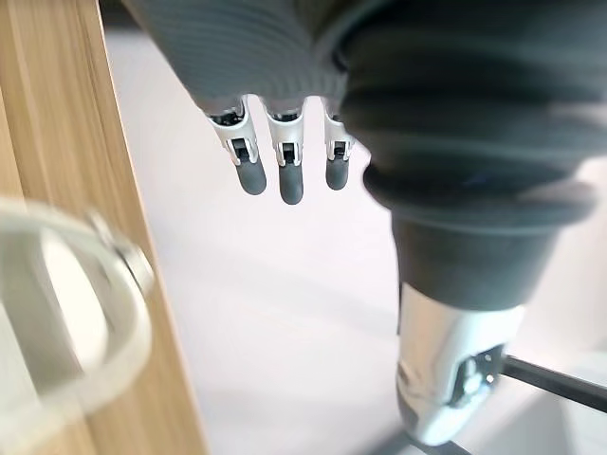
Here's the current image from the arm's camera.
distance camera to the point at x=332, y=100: 3.1 in
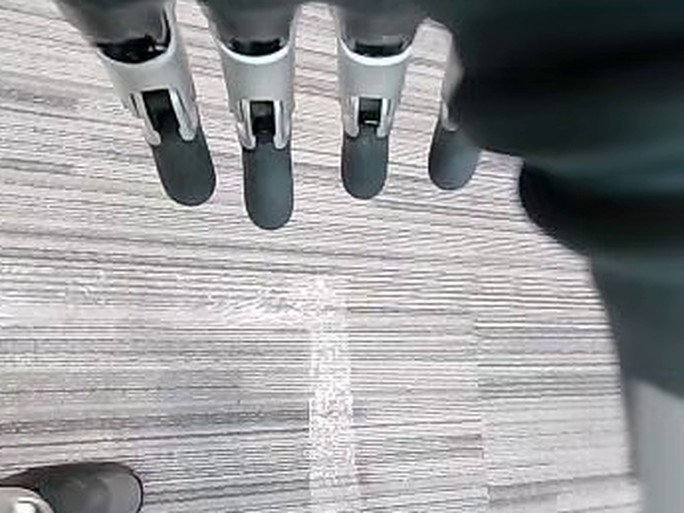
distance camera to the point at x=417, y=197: 27.7 in
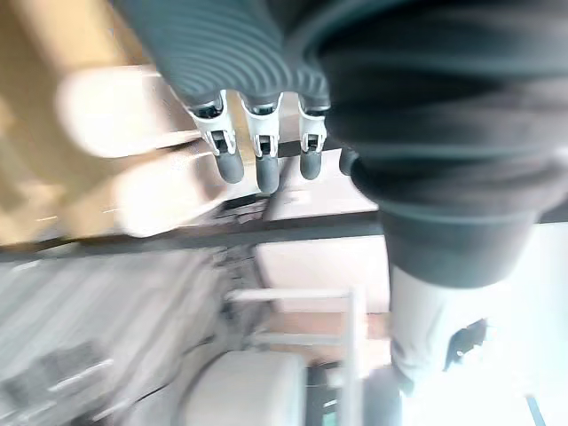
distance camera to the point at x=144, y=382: 32.9 in
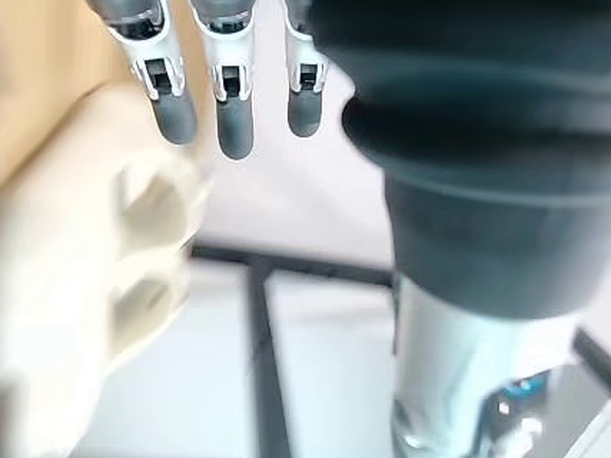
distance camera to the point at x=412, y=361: 3.1 in
